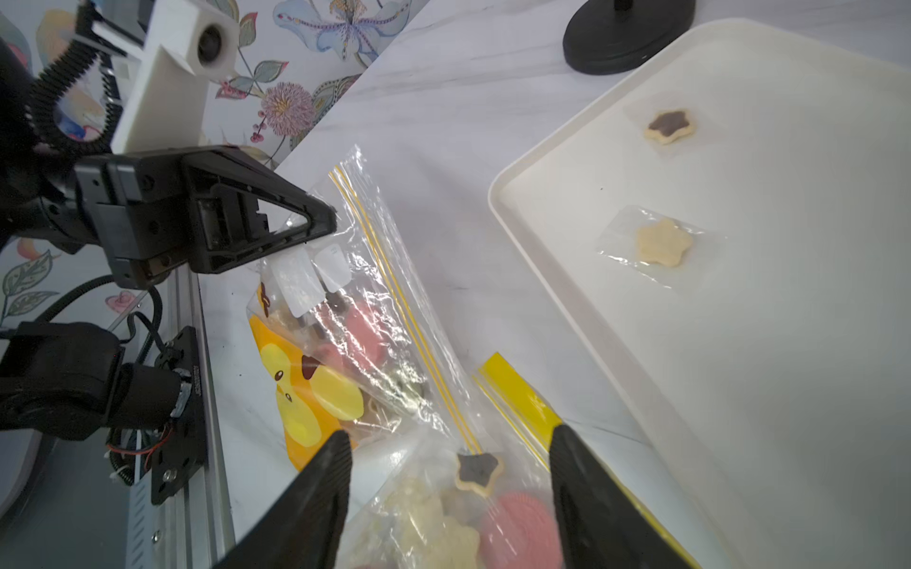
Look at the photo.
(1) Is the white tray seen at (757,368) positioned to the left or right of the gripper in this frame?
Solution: Right.
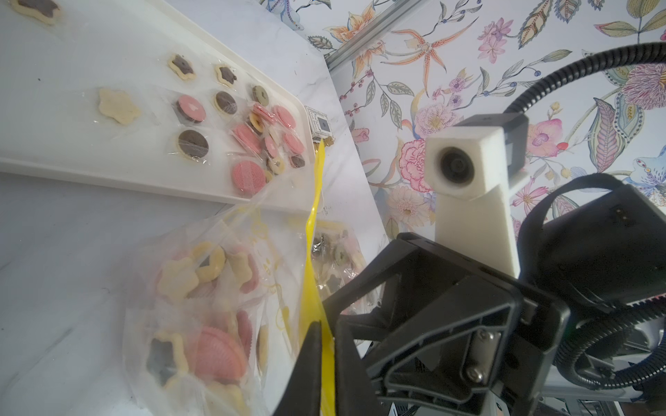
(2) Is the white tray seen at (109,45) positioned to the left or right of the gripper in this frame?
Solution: Left.
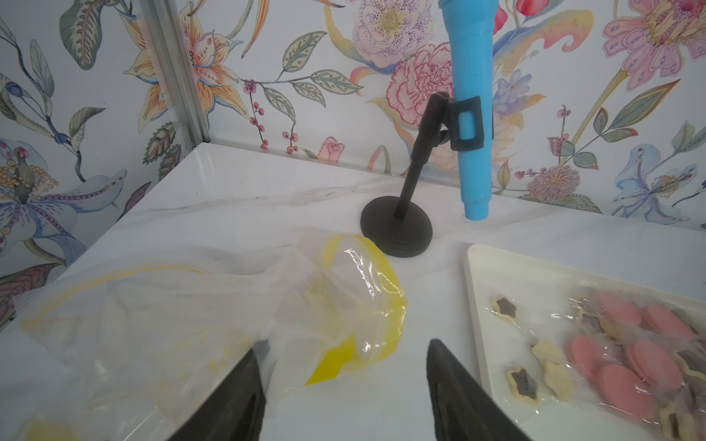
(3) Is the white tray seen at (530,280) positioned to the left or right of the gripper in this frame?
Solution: Right.
